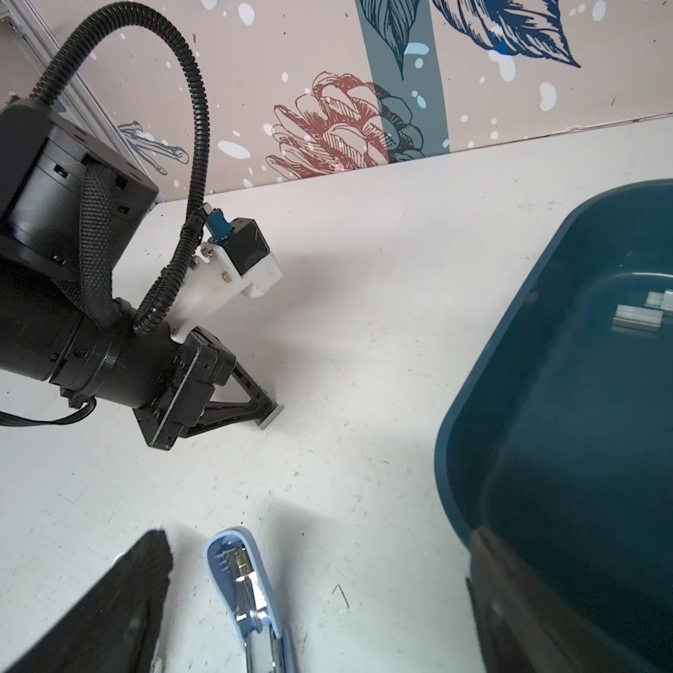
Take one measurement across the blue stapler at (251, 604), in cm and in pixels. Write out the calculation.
Actual size: about 2.7 cm
Opposite edges: (228, 613), (273, 596)
Size in the image = sqrt((273 - 228)^2 + (613 - 596)^2) = 48 px
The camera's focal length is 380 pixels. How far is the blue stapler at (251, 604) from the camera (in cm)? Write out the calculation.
Depth = focal length * actual size / size in the image = 380 * 2.7 / 48 = 21.4 cm
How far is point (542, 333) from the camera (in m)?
0.243
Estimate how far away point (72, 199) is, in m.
0.171
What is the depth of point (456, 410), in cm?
18.8
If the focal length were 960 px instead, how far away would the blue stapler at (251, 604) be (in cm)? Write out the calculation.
Depth = focal length * actual size / size in the image = 960 * 2.7 / 48 = 54.0 cm
